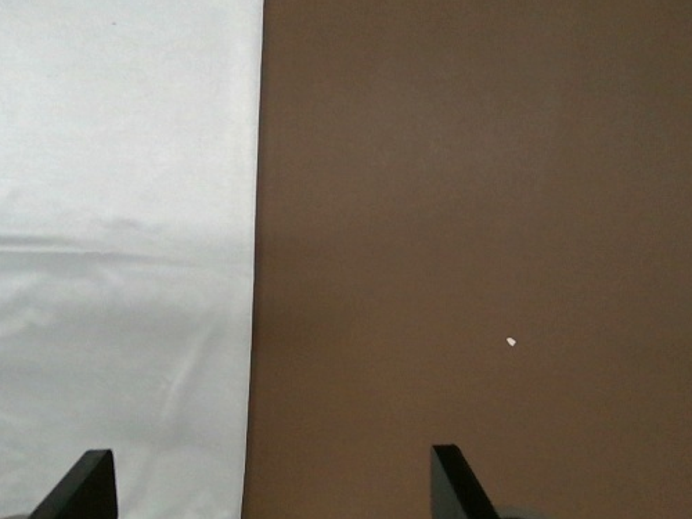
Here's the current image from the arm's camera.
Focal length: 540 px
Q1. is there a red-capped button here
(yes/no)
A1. No.

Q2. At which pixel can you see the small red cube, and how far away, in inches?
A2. There isn't a small red cube in this view.

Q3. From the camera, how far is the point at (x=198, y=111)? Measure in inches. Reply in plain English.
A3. The distance between the lens and the point at (x=198, y=111) is 22.2 inches.

